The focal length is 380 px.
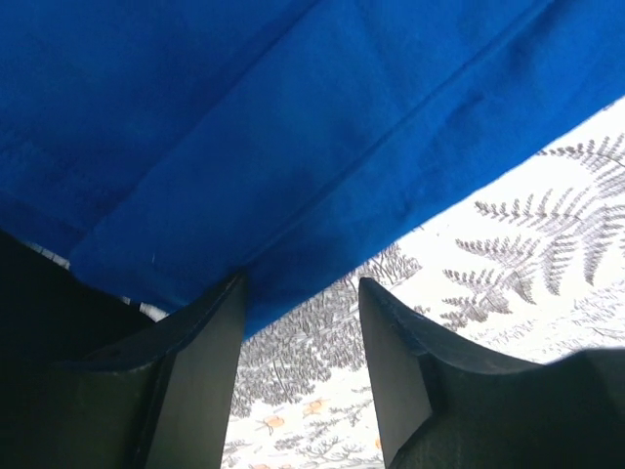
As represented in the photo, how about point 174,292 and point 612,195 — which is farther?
point 612,195

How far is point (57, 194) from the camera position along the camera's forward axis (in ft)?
0.393

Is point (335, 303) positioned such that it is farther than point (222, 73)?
Yes

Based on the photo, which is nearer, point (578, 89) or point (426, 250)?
point (578, 89)

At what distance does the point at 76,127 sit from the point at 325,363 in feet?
0.534

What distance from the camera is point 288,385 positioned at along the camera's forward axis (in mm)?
219

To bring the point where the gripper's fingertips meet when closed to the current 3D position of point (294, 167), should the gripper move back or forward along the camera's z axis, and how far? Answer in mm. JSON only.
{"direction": "back", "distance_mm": 29}

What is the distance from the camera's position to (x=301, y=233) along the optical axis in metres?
0.138

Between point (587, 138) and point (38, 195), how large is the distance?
7.64 inches

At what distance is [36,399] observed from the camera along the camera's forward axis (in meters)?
0.039

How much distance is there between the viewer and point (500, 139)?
0.126 m

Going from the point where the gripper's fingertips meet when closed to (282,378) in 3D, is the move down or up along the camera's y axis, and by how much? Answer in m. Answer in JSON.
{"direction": "down", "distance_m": 0.061}

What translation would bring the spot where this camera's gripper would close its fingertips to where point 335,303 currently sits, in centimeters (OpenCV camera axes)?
(1.6, 1.3, 3.2)

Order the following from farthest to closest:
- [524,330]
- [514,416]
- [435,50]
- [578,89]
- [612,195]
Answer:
[524,330] → [612,195] → [578,89] → [435,50] → [514,416]

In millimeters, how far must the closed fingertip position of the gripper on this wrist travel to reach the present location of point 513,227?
97

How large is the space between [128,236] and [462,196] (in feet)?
0.388

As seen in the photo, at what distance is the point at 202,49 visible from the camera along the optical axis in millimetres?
104

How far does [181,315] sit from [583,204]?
0.558ft

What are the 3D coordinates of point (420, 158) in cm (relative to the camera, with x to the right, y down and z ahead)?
(3.9, -2.7, 12.9)

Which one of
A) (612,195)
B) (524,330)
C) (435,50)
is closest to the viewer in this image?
(435,50)

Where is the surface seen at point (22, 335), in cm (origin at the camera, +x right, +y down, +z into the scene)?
(-7.5, 2.6, 10.1)

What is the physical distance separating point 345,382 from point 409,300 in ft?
0.238

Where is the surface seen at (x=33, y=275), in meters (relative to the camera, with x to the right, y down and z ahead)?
(-0.080, 0.011, 0.112)

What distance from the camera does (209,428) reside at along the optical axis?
0.094 m

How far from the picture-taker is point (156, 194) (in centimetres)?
12.4

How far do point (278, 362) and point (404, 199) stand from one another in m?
0.115

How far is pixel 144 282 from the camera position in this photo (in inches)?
5.32
